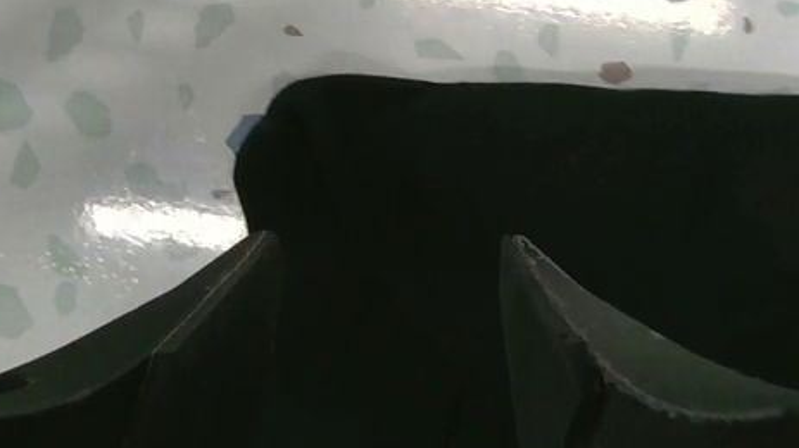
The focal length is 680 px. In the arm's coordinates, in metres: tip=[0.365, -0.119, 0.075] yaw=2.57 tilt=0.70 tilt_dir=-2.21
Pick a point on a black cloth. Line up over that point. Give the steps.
Black cloth: at (780, 231)
Spot straight below the gripper: (384, 195)
Offset right in the image ≈ 0.125 m
Offset up in the image ≈ -0.013 m
Image right, in the arm's axes = (cos(yaw), sin(yaw)) = (cos(2.57), sin(2.57)) = (-0.841, 0.541)
Image up, in the arm's axes = (-sin(yaw), cos(yaw)) = (-0.541, -0.841)
Move = offset right × image right + offset up × image up = 0.125 × (-0.841, 0.541) + (-0.013) × (-0.541, -0.841) = (-0.098, 0.079) m
Goal = tip + move = (0.365, -0.119) + (-0.098, 0.079) = (0.267, -0.040) m
Distance to move = √((-0.098)² + 0.079²) = 0.126 m
Lined up before moving (within 0.02 m)? 0.126 ≥ 0.02, so no
